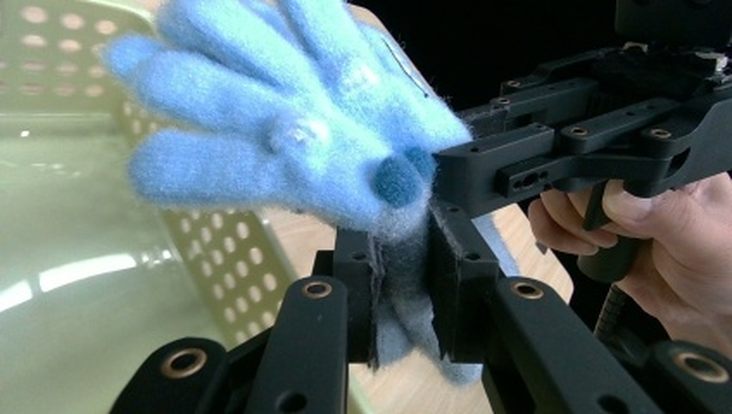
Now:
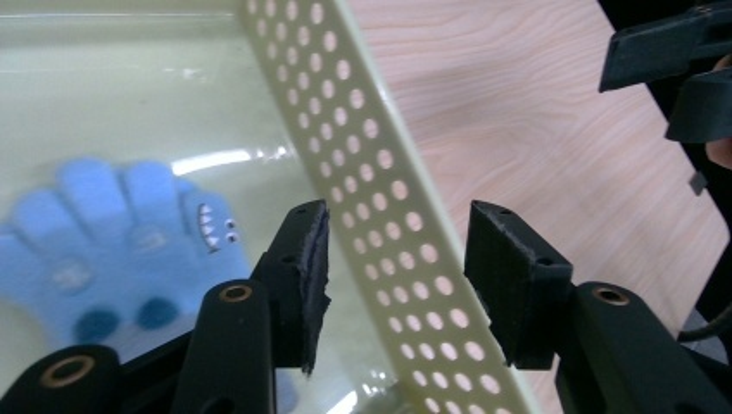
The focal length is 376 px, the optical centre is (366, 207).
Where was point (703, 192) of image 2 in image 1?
[547, 251]
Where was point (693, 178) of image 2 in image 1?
[536, 242]
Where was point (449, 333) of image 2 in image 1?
hidden
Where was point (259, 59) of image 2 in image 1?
[136, 153]
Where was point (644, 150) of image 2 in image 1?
[496, 220]
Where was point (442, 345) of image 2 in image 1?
hidden
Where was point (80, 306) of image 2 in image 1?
out of view
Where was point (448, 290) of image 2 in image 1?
hidden
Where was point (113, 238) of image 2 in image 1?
out of view
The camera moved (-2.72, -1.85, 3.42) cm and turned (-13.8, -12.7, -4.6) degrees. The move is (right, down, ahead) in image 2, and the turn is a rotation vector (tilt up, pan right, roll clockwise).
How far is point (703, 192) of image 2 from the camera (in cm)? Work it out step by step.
In image 1: (547, 251)
Lens distortion: small
With the camera's turn undone = (547, 251) rotated by (13.8, 12.7, 4.6) degrees = (662, 180)
Disparity in x = 662 - 703 = -41 px
Pixels from centre = 662 - 366 = 296 px
Depth = (focal length · move right - pixels from centre · move ahead) / disparity = (376 · (-2.72) - 296 · 3.42) / (-41) = (-1022.72 - 1012.32) / (-41) = -2035.04 / (-41) = 49.6 cm
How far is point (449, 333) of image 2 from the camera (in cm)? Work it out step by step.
In image 1: hidden, so can't triangulate
Depth by eye ≈ 16.7 cm
